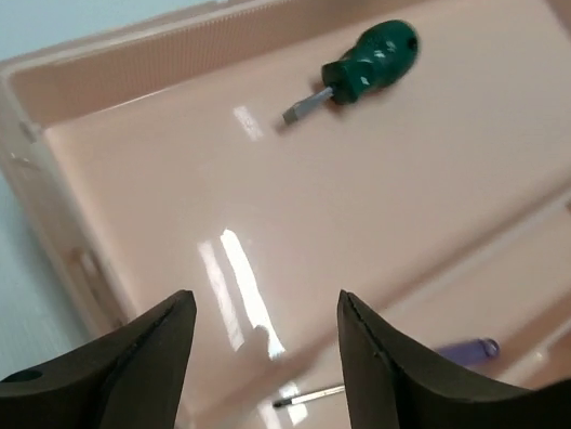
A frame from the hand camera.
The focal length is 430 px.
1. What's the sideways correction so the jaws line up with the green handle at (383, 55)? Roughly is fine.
right: 6 cm
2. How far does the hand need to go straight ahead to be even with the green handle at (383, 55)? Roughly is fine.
about 16 cm
